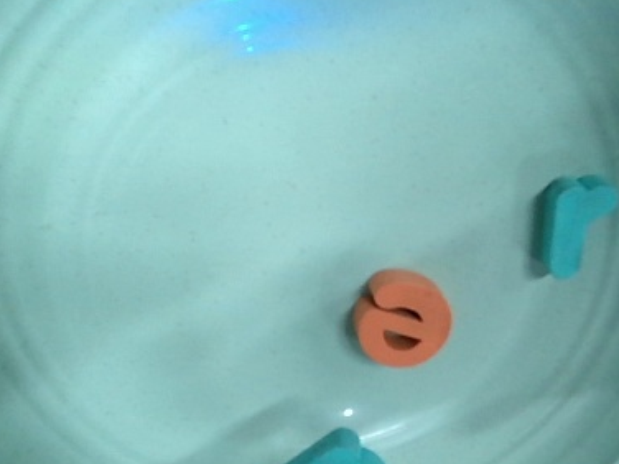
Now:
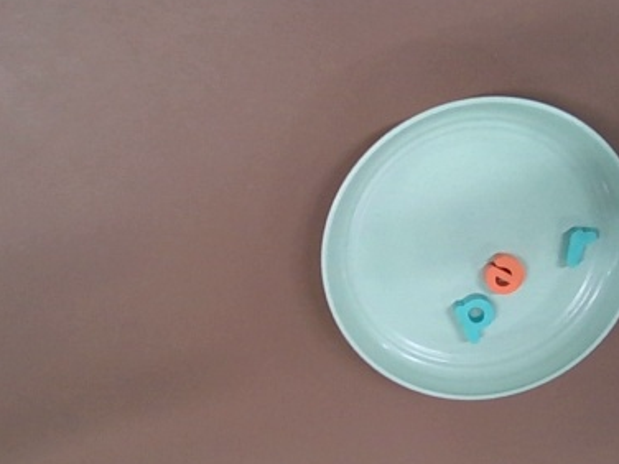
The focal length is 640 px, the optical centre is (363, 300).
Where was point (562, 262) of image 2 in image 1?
[538, 267]
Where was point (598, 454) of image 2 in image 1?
out of view
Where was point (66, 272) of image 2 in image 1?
out of view
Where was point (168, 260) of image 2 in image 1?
out of view
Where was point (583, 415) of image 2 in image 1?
out of view
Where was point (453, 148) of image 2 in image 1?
[197, 5]
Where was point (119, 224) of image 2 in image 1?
out of view
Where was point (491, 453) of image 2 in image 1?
out of view
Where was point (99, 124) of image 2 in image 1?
out of view
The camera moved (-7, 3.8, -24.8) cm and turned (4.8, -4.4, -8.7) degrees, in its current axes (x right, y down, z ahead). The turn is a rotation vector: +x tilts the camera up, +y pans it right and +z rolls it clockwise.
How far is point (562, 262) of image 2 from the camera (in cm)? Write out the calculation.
Same point in image 1: (538, 267)
Lens distortion: small
Without the rotation = (538, 267) rotated by (-4.8, 4.4, 8.7) degrees = (591, 352)
Disparity in y = 352 - 262 = 90 px
Pixels from centre = 352 - 300 = 52 px
Depth = (focal length * move down - pixels from centre * move ahead) / disparity = (640 * 3.8 - 52 * (-24.8)) / 90 = (2432 - (-1289.6)) / 90 = 3721.6 / 90 = 41.4 cm
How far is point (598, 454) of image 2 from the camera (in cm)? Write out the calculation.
Same point in image 1: out of view, so can't triangulate
Estimated depth: about 48.0 cm
